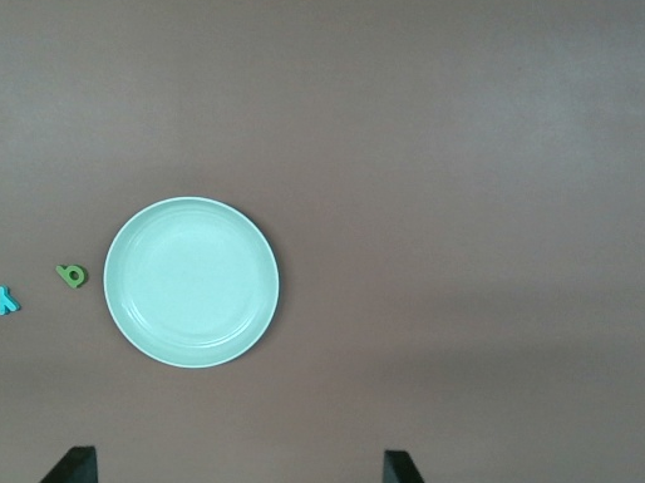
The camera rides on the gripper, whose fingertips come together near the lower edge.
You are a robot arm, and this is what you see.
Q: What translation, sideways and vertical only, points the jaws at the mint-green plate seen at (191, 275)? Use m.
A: left 0.085 and up 0.023
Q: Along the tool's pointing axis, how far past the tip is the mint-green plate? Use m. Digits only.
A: 0.413
